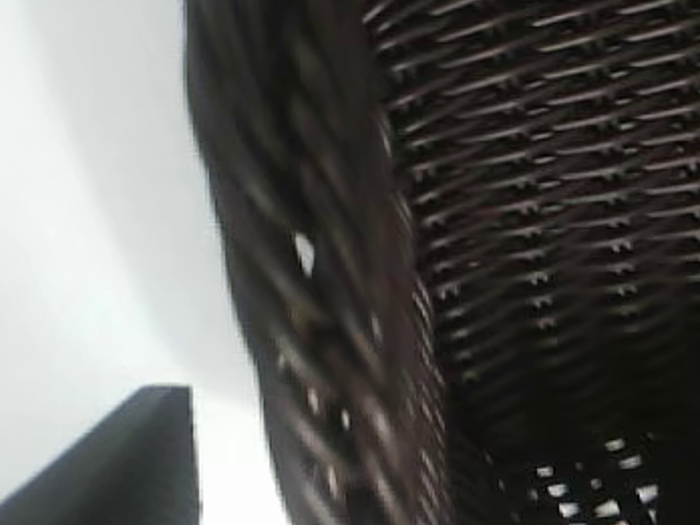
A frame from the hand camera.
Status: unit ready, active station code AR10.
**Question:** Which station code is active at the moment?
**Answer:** The active station code is AR10.

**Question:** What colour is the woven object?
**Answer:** Dark brown

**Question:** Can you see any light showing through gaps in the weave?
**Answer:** Yes, light shows through some gaps in the weave.

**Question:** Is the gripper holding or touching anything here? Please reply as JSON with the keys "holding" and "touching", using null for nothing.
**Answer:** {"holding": null, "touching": null}

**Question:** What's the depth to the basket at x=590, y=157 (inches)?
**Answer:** 8.9

